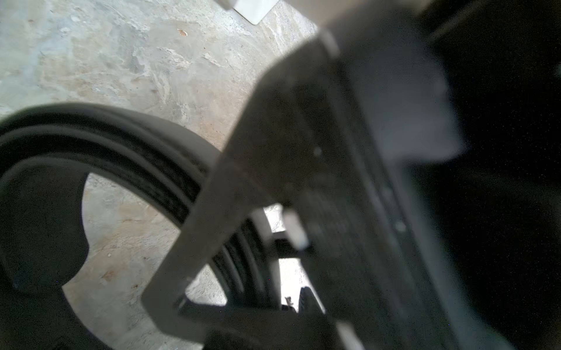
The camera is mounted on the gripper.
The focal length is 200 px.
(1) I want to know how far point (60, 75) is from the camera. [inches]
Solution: Approximately 6.1 inches.
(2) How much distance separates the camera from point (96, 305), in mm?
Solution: The camera is 124 millimetres from point (96, 305).
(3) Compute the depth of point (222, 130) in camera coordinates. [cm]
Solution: Around 19.8 centimetres.
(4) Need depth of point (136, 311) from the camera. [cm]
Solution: About 13.1 centimetres from the camera.
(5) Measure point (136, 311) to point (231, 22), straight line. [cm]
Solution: Around 29.8 centimetres, point to point.
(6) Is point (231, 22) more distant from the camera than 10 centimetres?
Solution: yes
